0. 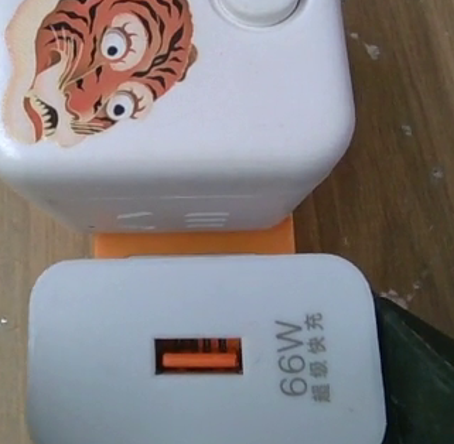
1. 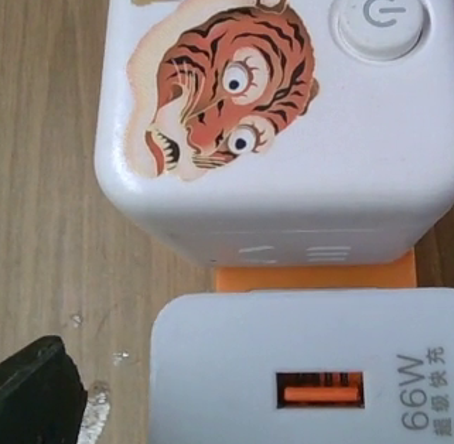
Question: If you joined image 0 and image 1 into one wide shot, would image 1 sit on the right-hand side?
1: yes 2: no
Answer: 2

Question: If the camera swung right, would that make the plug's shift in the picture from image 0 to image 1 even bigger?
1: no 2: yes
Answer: 1

